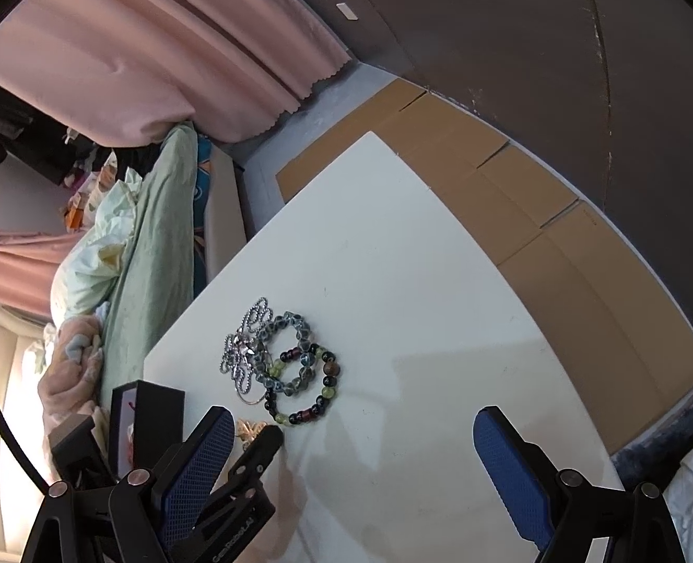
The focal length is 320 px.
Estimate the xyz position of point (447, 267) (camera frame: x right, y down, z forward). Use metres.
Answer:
(0.059, -0.009, 0.182)

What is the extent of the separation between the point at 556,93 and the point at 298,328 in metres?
0.571

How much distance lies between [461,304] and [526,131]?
0.679 m

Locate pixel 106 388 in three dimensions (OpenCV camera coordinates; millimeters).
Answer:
(-505, 203, 508)

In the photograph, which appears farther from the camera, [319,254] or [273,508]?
[319,254]

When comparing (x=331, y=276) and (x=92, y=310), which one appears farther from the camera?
(x=92, y=310)

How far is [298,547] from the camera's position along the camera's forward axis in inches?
6.25

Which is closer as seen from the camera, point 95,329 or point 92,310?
point 95,329

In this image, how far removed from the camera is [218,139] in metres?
1.444

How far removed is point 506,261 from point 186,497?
0.656 metres

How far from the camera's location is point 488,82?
23.37 inches

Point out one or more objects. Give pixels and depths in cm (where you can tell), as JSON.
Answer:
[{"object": "table", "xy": [450, 382], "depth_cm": 15.4}, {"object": "bracelets", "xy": [302, 371]}]

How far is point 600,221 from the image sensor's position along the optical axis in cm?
50.1

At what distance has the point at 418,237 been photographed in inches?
7.99

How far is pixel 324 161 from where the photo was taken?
1.137 meters

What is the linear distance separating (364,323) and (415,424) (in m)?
0.073

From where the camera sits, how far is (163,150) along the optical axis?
1.115 metres

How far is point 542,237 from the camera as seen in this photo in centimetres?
56.9
